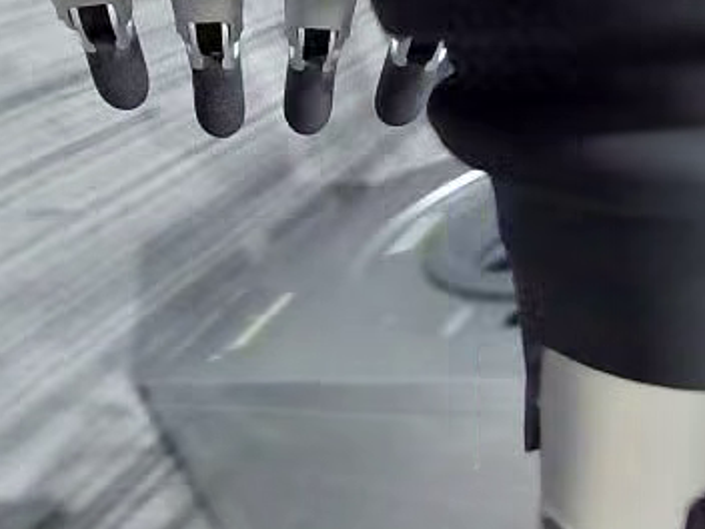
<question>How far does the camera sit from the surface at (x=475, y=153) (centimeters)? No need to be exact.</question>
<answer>It's 7 centimeters away.</answer>
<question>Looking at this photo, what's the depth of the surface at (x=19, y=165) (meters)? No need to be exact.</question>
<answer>It's about 0.62 meters away.</answer>
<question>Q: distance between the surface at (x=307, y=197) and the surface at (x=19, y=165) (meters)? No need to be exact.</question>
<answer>Looks like 0.38 meters.</answer>
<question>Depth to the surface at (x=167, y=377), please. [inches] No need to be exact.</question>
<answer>Somewhere near 28 inches.</answer>
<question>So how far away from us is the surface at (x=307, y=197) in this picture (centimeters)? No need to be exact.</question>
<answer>The depth is 88 centimeters.</answer>
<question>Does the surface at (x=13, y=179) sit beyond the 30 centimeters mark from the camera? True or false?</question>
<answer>true</answer>
